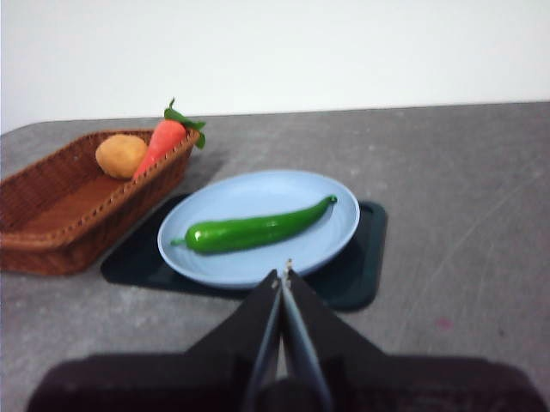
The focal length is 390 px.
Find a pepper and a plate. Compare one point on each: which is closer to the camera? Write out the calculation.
Pepper: pixel (259, 228), depth ≈ 36.8 cm
Plate: pixel (250, 193), depth ≈ 45.6 cm
Depths: 36.8 < 45.6
Answer: pepper
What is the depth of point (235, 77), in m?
0.764
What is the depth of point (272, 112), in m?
0.783
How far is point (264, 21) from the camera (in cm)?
69.7
